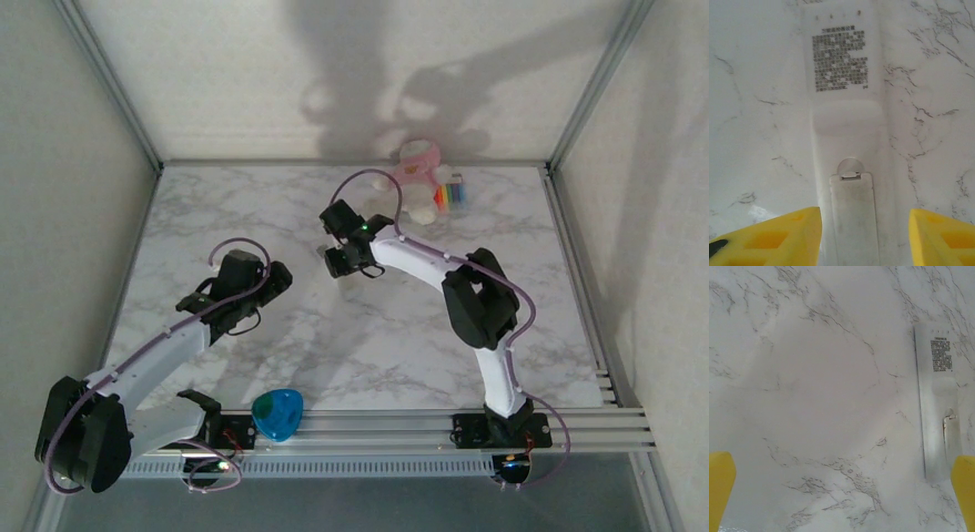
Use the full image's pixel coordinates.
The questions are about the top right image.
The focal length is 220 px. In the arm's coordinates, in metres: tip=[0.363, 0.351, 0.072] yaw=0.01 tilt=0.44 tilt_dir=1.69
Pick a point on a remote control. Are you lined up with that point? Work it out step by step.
Remote control: at (844, 110)
Spot straight below the gripper: (868, 195)
Gap right in the picture ≈ -0.014 m
Gap up in the picture ≈ 0.051 m
Picture right, in the arm's axes = (cos(yaw), sin(yaw)) = (cos(0.01), sin(0.01)) = (1.000, 0.010)
Picture up, in the arm's axes = (-sin(yaw), cos(yaw)) = (-0.010, 1.000)
Move = gap right · picture right + gap up · picture up = -0.014 · (1.000, 0.010) + 0.051 · (-0.010, 1.000) = (-0.015, 0.051) m
New position = tip + move = (0.363, 0.351) + (-0.015, 0.051) = (0.348, 0.402) m
Distance to move = √((-0.015)² + 0.051²) = 0.053 m
Lined up (within 0.02 m)? 0.053 ≥ 0.02, so no
